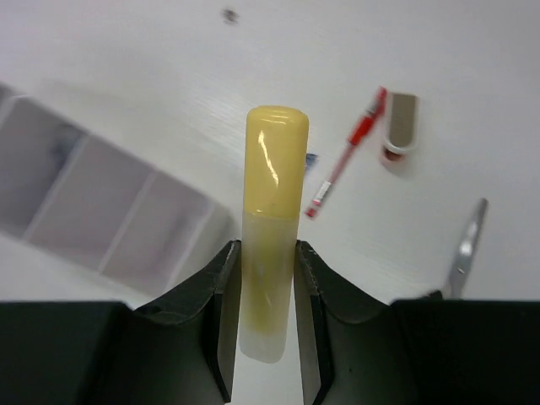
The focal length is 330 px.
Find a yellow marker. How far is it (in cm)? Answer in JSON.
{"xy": [276, 130], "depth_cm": 11.2}
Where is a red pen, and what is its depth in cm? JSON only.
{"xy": [375, 110], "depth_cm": 32.5}
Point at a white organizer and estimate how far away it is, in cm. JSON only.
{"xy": [79, 198], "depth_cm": 26.1}
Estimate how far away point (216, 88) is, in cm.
35.1
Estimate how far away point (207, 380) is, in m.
0.070
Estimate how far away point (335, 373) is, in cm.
6.1
